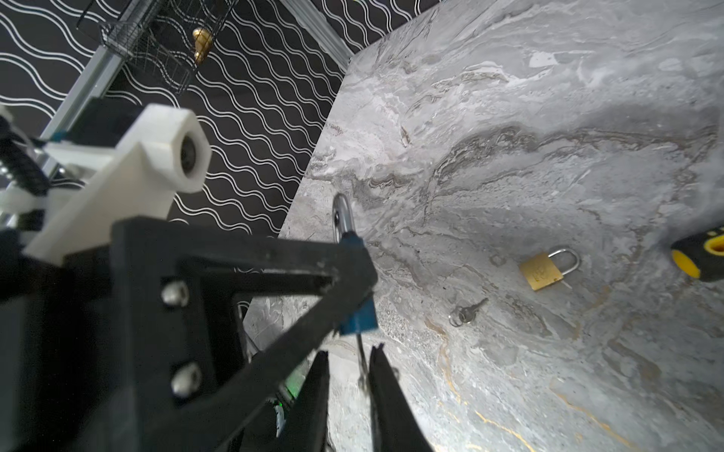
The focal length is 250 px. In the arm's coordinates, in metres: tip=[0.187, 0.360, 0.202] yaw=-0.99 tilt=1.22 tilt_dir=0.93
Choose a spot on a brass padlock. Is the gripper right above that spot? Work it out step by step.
Brass padlock: pixel (539, 269)
Where the gripper would land: (346, 364)
Error right in the image ≈ 0.056 m
Error up in the image ≈ 0.077 m
Image right, in the arm's axes = (cos(yaw), sin(yaw)) = (cos(-0.99), sin(-0.99)) = (0.549, -0.836)
Image up, in the arm's axes = (-sin(yaw), cos(yaw)) = (0.836, 0.549)
Move = error right × image right + error up × image up = 0.056 × (0.549, -0.836) + 0.077 × (0.836, 0.549) = (0.095, -0.005) m
New position = tip + move = (0.187, 0.360) + (0.095, -0.005) = (0.282, 0.355) m
Distance to move = √(0.095² + (-0.005)²) = 0.095 m
Lined up (within 0.02 m)? 0.095 ≥ 0.02, so no
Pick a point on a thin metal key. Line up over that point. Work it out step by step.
Thin metal key: pixel (461, 316)
Where the gripper would land: (346, 364)
Error right in the image ≈ -0.021 m (measured in the arm's xy plane; from this camera angle, the point appears right of the landing spot)
Error up in the image ≈ 0.057 m
Image right, in the arm's axes = (cos(yaw), sin(yaw)) = (cos(-0.99), sin(-0.99)) = (0.549, -0.836)
Image up, in the arm's axes = (-sin(yaw), cos(yaw)) = (0.836, 0.549)
Move = error right × image right + error up × image up = -0.021 × (0.549, -0.836) + 0.057 × (0.836, 0.549) = (0.036, 0.049) m
New position = tip + move = (0.187, 0.360) + (0.036, 0.049) = (0.223, 0.409) m
Distance to move = √(0.036² + 0.049²) = 0.061 m
Already lined up (within 0.02 m)? 0.061 ≥ 0.02, so no
